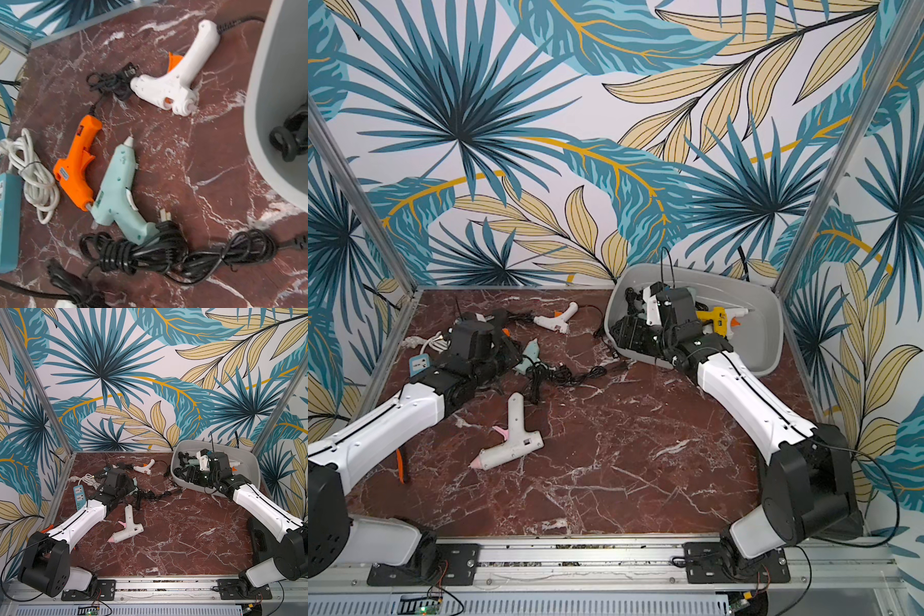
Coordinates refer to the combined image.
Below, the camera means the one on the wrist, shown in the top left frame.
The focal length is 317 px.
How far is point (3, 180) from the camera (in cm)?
57.1
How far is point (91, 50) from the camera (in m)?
0.56
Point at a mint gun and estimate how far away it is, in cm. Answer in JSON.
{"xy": [120, 195], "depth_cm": 39.4}
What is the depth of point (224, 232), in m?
0.33
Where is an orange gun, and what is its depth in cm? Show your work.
Pixel: (78, 166)
Endpoints: (71, 200), (81, 121)
Size in pixels = √((81 − 71)² + (200 − 121)²) = 80 px
Actual size ≈ 11.2 cm
Distance from the camera = focal length × actual size / size in pixels = 317 × 11.2 / 80 = 44.4 cm
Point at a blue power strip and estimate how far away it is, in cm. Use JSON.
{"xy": [3, 219], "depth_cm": 53.9}
